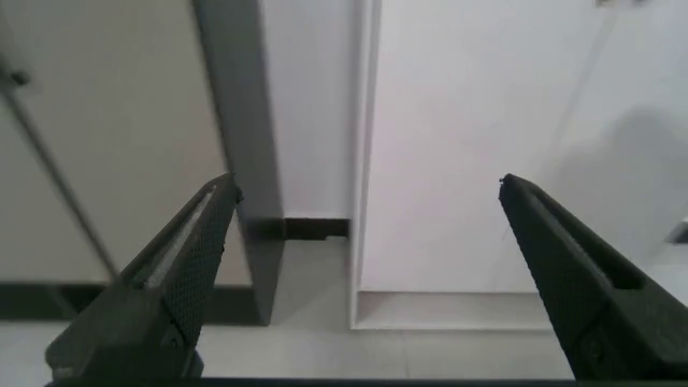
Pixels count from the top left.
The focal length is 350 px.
Prompt: I want to know how far the dark cabinet near (232, 108) is from the camera. No need to be exact.
Response: 41 cm, roughly.

Prompt: Find the distance between the white cabinet near (462, 161) and the camera. No need to be exact.
Response: I'd estimate 41 cm.

Prompt: depth check: pixel (514, 52) vs pixel (310, 301), which is farther
Response: Pixel (310, 301) is more distant.

Prompt: I need the actual distance from the dark cabinet near (232, 108) to the white cabinet near (462, 161), not the on-screen one. No need to be exact.
Response: That's roughly 28 cm.

Prompt: camera to pixel (223, 156) distance pls
No need to be exact.
Response: It's 41 cm away.

